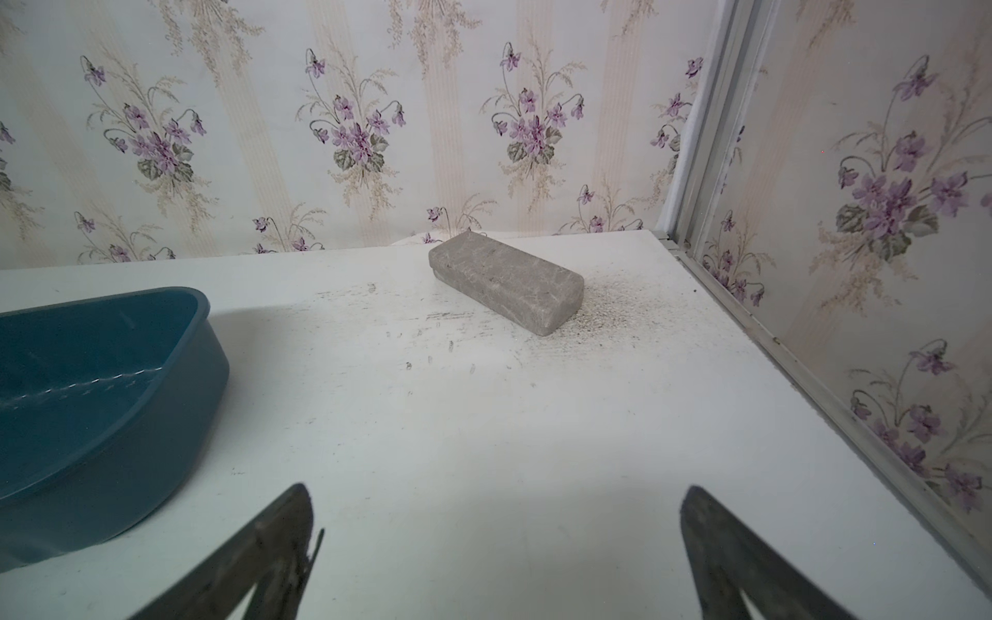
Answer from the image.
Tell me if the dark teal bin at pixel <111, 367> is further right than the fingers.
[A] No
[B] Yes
[A]
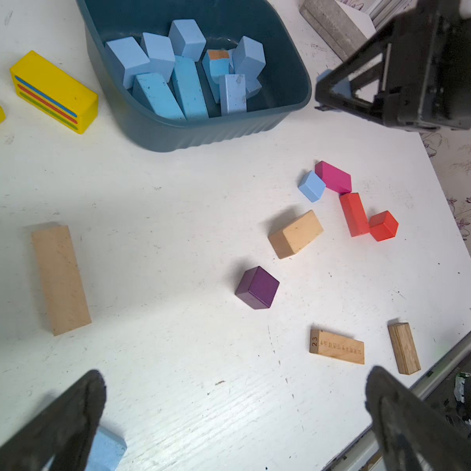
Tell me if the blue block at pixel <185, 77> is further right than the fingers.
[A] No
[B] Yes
[A]
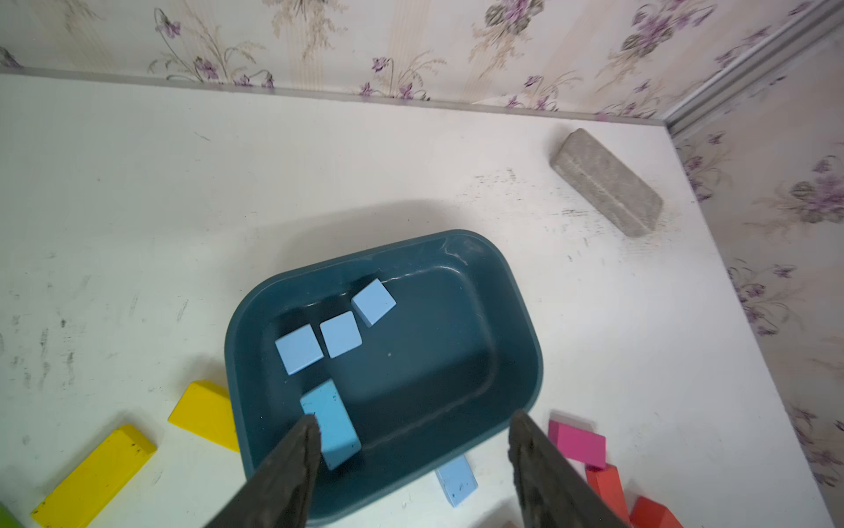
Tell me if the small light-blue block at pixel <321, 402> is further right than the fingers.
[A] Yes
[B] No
[B]
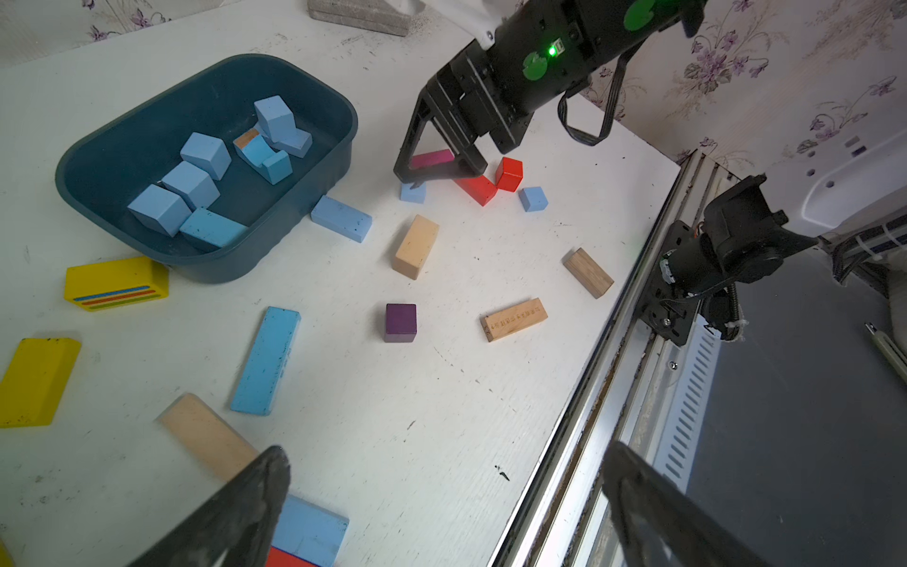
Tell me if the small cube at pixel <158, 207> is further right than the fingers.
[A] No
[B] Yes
[A]
